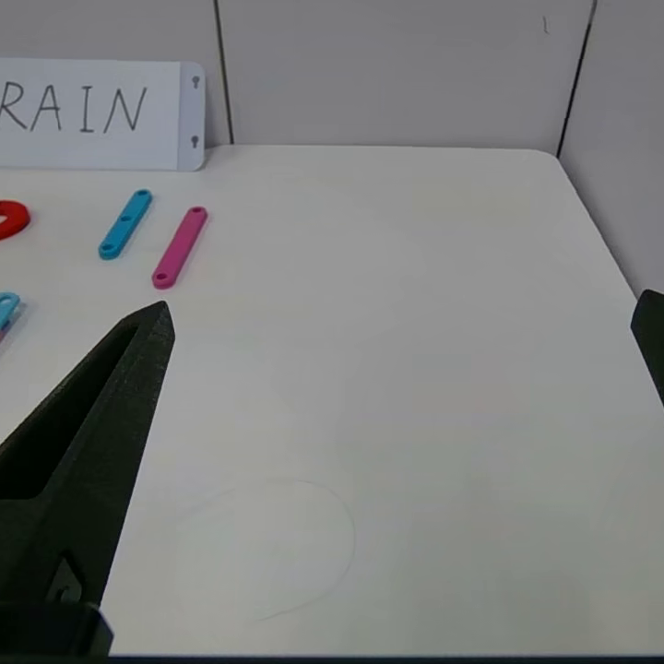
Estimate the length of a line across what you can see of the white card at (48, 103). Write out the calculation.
True span ~ 11.7 cm
Edges: (47, 167), (49, 60)
Span in the image = sqrt((49 - 47)**2 + (167 - 60)**2) = 107 px
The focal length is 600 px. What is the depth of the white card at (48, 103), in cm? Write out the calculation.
Distance = focal length * true span / span in the image = 600 * 11.7 / 107 = 65.6 cm
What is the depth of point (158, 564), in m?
0.322
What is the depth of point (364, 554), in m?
0.328
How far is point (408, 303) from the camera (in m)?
0.497
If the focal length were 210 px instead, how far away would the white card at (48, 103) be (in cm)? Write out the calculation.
Distance = focal length * true span / span in the image = 210 * 11.7 / 107 = 23.0 cm
